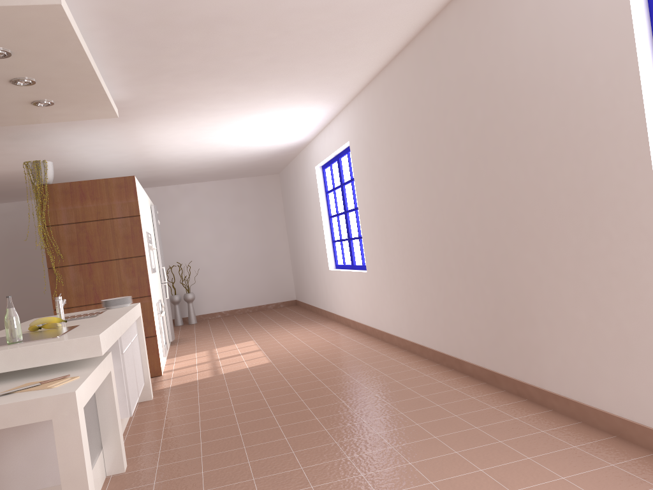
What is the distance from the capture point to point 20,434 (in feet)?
8.39

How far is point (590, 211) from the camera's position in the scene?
2630mm

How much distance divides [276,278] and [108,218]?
5320 mm

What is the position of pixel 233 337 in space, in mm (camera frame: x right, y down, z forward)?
(-1255, 1238, 7595)

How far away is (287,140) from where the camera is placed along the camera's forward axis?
7460mm

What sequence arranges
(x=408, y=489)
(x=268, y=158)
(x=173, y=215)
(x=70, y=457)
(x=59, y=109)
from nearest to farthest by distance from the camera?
(x=70, y=457)
(x=408, y=489)
(x=59, y=109)
(x=268, y=158)
(x=173, y=215)

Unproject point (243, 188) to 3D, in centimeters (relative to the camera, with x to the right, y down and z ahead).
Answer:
(-155, -105, 1054)

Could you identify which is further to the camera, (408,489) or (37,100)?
(37,100)

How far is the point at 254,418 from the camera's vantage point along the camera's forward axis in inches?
147

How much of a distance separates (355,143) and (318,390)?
276 centimetres

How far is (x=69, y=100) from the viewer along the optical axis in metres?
4.10

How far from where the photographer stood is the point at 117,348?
3.61 meters

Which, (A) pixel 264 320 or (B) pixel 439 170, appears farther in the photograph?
(A) pixel 264 320

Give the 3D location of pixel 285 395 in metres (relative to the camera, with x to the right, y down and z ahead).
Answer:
(-0.30, 1.12, 4.19)

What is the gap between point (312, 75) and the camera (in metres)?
4.78

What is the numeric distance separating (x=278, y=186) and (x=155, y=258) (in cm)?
405

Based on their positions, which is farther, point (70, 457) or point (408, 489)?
point (408, 489)

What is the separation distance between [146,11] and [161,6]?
10 cm

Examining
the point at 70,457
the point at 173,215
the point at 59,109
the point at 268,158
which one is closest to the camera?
the point at 70,457

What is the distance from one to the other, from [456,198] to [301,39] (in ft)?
5.04

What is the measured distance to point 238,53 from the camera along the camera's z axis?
4.02 metres

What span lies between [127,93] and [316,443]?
3153mm

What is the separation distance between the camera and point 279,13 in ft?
11.3
